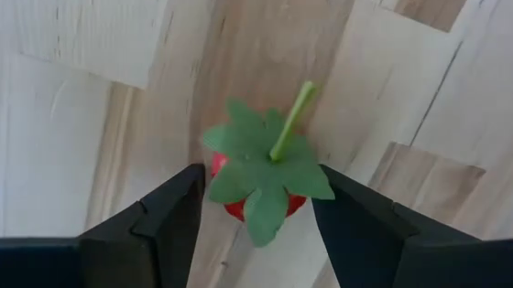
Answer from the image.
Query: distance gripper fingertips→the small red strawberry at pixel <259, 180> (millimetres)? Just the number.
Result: 23
